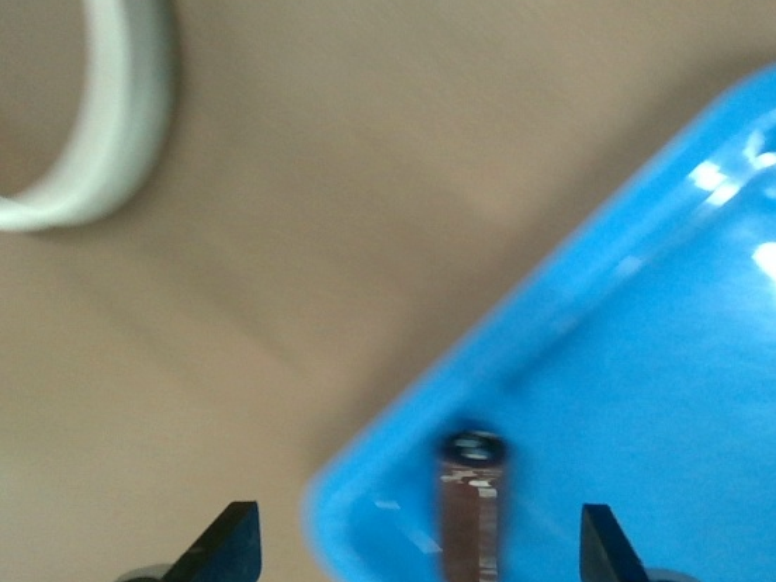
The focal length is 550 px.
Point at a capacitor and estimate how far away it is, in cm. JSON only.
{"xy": [471, 512], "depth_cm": 19.8}
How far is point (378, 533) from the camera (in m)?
0.24
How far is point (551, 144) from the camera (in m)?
0.19
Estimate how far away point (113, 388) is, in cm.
27.9
